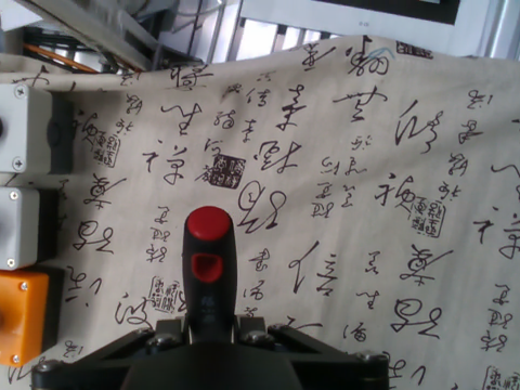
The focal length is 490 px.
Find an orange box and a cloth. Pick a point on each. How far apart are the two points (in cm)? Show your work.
Orange box: at (7, 320), depth ≈ 43.8 cm
Cloth: at (368, 145), depth ≈ 43.8 cm
Difference across the image ≈ 35.8 cm
Depth difference = 43.8 - 43.8 = 0.0 cm
Straight-line distance = √(difference across the image² + depth difference²) = √(35.8² + 0.0²) = 35.8 cm
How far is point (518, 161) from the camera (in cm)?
42.3
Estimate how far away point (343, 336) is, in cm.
44.7
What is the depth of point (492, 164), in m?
0.43
